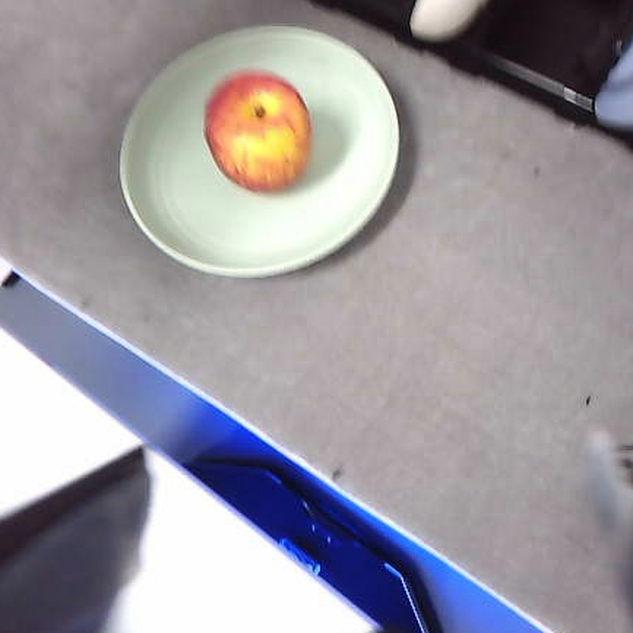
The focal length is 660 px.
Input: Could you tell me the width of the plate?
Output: 7.8 inches
